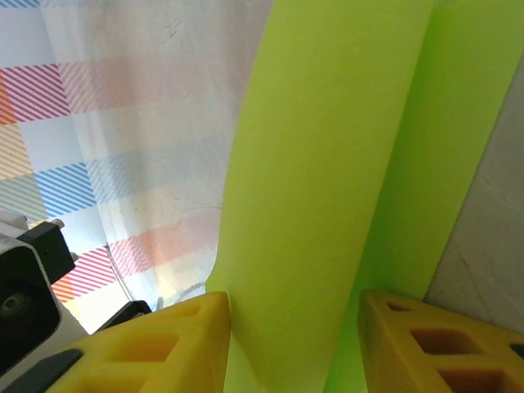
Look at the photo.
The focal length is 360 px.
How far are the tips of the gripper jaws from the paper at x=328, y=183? 3.9 cm
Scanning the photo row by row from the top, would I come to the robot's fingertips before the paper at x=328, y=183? no
